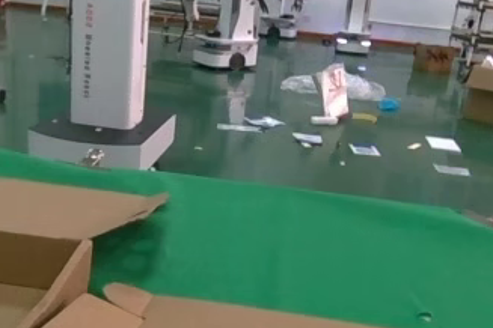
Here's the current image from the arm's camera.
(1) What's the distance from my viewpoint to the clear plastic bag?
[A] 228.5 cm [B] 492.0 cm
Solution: B
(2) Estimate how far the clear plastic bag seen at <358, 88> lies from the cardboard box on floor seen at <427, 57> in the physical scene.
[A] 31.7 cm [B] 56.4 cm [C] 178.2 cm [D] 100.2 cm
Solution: C
